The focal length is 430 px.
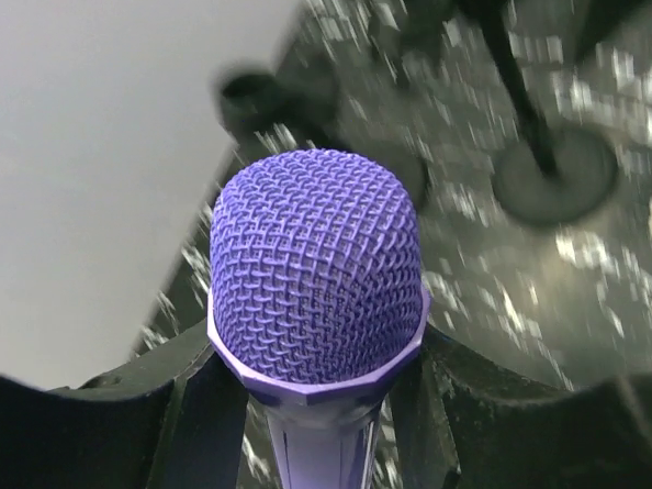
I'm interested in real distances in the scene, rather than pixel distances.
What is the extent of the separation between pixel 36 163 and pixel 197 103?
229mm

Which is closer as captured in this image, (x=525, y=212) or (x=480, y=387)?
(x=480, y=387)

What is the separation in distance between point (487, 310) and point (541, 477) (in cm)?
43.4

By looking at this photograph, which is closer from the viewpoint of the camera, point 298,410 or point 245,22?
point 298,410

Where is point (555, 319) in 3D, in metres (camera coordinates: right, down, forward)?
(0.225, 0.073, 0.418)

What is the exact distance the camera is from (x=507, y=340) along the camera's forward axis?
43.8 cm

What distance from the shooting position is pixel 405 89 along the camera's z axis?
0.56 m

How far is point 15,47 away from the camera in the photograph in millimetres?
465

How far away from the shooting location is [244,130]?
334 millimetres

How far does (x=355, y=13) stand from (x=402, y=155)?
0.24 metres

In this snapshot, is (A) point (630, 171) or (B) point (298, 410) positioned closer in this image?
(B) point (298, 410)

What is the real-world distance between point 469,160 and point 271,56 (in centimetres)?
38.2

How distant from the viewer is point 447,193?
501 millimetres

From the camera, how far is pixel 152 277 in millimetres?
718

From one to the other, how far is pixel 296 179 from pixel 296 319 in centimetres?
2.9

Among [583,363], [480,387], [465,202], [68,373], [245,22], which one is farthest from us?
[68,373]

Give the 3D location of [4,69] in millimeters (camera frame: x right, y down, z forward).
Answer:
(-352, -191, 466)

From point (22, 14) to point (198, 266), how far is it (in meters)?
0.39

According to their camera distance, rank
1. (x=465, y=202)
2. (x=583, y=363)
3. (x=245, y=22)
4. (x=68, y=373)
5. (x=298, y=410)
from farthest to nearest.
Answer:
(x=68, y=373)
(x=245, y=22)
(x=465, y=202)
(x=583, y=363)
(x=298, y=410)

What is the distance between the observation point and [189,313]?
698 millimetres

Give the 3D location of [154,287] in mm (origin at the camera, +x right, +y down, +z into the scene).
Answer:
(-293, 73, 729)

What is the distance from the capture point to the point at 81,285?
2.087 feet

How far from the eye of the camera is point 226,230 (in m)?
0.09
